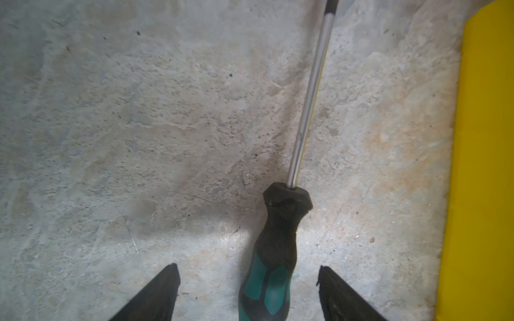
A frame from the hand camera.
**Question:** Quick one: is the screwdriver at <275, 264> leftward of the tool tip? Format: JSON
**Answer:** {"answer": false}

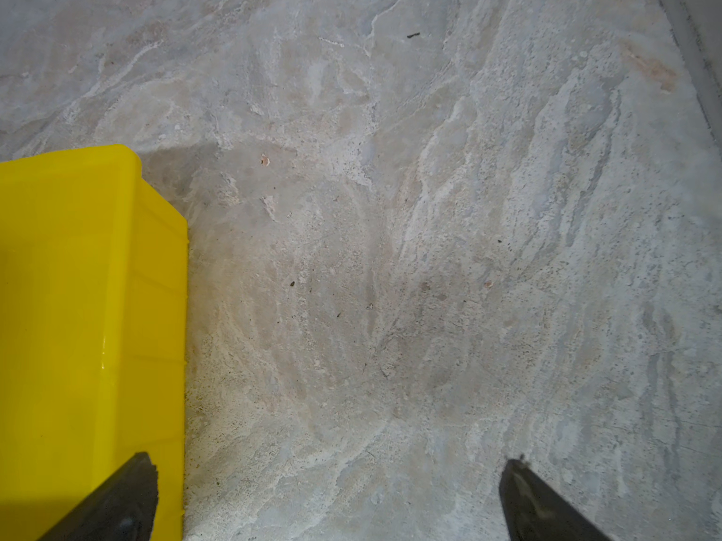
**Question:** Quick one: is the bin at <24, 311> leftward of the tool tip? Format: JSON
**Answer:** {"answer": true}

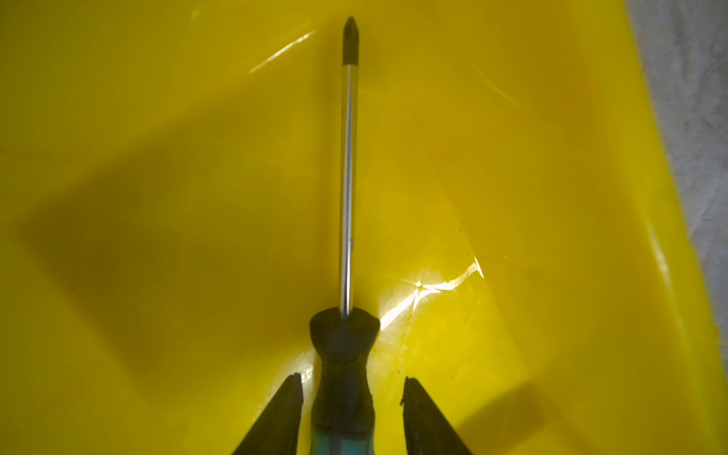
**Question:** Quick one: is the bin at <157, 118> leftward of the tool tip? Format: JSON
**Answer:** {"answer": true}

